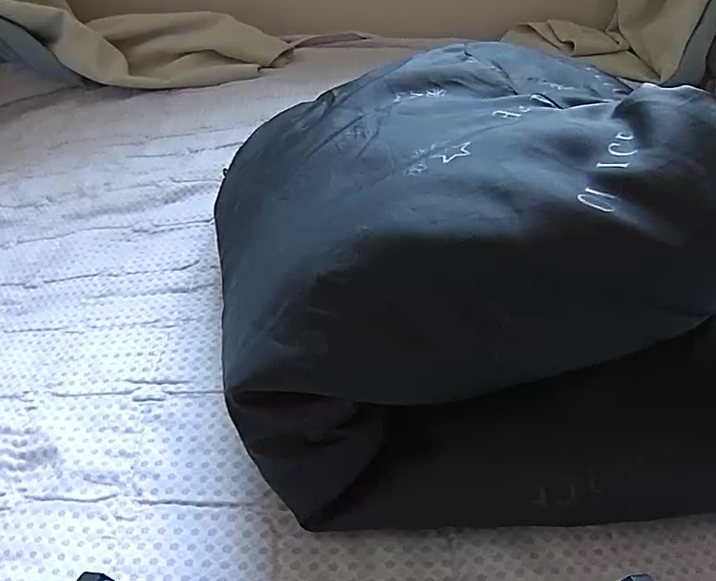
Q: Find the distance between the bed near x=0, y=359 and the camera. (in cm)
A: 35 cm
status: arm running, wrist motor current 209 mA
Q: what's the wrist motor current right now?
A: 209 mA
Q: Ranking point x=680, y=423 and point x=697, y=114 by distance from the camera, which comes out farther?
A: Point x=680, y=423
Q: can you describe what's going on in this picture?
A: a bulky, dark folded piece of bedding with pale writing and a star printed on it sits on a white, dotted quilted surface. behind it there's some beige and greenish fabric bunched up along a plain wall. the tips of the gripper just show at the bottom edge.
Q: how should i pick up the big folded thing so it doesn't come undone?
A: support it from underneath, keeping the fold closed
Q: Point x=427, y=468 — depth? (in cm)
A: 23 cm
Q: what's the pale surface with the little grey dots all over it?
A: it looks like a quilted mattress or bed cover.
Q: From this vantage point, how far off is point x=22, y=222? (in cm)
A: 53 cm
